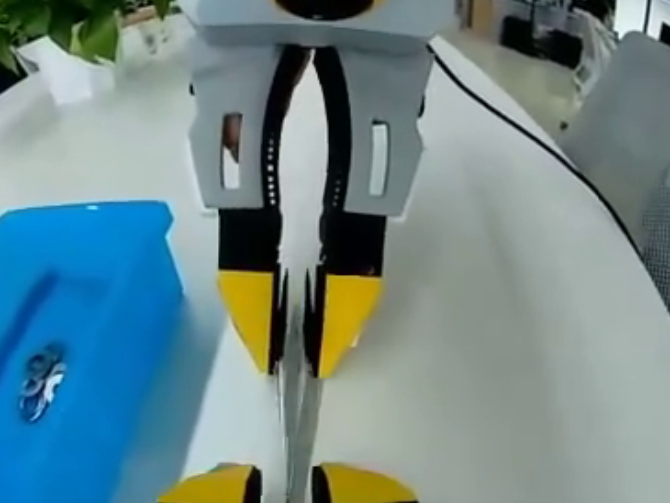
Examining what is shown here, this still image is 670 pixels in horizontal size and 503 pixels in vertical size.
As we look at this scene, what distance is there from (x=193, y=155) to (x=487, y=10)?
565.5 centimetres

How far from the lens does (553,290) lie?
0.194 meters

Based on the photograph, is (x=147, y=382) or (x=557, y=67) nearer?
(x=147, y=382)

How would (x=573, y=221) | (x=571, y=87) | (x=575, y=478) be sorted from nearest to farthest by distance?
(x=575, y=478)
(x=573, y=221)
(x=571, y=87)

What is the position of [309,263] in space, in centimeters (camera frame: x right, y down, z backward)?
(-1.4, 0.6, -20.7)

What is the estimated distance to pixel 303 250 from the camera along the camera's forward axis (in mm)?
214

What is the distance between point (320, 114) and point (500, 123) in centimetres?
18.5

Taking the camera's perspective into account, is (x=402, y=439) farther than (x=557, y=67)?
No

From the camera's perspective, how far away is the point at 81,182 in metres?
0.282

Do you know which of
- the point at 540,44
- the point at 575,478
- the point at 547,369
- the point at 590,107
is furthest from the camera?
the point at 540,44

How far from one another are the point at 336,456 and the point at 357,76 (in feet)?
0.446

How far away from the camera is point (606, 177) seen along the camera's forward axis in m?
0.290

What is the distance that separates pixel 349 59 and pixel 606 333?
186 mm

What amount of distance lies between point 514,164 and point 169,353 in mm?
292

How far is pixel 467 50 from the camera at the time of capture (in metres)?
4.131

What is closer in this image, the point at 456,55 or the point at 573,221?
the point at 573,221

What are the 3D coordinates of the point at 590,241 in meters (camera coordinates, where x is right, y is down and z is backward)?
(0.179, -0.012, -0.228)

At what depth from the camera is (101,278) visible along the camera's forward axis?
186 millimetres

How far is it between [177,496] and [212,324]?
10.6 centimetres

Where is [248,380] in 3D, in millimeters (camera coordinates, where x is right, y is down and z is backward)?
(-36, 54, -154)

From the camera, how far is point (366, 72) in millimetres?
122

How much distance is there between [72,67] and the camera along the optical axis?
432 millimetres

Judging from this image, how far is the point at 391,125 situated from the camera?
12.9 centimetres
